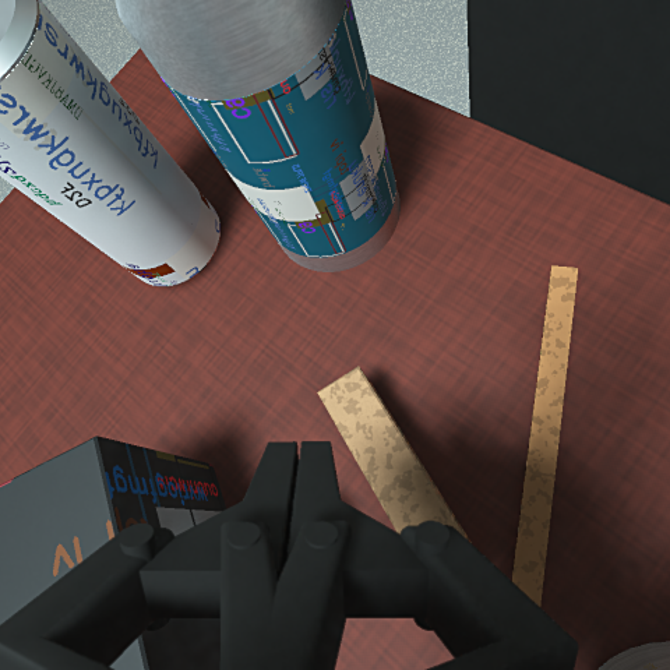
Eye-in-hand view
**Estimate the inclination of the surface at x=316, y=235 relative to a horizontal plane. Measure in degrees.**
90°

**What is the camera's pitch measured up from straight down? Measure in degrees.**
24°

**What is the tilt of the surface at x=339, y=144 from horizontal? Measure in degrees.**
90°

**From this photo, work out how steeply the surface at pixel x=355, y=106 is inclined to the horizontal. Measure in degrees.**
90°

